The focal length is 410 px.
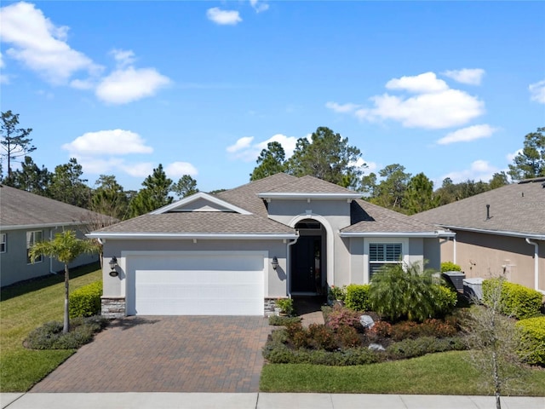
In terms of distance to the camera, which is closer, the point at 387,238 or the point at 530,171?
the point at 387,238

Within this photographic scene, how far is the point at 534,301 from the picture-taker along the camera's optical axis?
12.6m

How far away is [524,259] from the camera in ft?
48.8

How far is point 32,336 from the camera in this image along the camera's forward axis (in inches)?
433

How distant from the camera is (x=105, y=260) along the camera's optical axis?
13.5 metres

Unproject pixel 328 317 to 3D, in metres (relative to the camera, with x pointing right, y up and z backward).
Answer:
(1.65, -3.35, -12.23)

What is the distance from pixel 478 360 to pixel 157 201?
63.6 ft

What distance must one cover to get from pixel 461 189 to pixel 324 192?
44283 mm

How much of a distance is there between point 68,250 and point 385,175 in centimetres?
4773

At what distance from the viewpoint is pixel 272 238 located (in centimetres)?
1333

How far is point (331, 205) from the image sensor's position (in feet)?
49.7

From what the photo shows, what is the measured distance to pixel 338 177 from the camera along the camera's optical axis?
47.2 m

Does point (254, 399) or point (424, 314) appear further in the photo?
point (424, 314)

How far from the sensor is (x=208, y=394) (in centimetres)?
787

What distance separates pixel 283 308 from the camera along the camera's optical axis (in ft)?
43.2

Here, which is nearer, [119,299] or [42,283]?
[119,299]

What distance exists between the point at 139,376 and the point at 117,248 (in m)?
5.71

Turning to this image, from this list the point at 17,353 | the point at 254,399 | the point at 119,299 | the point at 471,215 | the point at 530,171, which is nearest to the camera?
the point at 254,399

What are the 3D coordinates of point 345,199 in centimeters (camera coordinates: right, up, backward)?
(266, 17, -1507)

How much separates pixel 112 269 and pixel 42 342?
324cm

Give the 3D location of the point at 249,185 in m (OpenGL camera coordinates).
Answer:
(-1.08, 0.92, -19.75)

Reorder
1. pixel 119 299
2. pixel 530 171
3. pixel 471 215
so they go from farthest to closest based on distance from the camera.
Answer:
pixel 530 171 > pixel 471 215 > pixel 119 299

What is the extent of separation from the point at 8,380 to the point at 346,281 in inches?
403
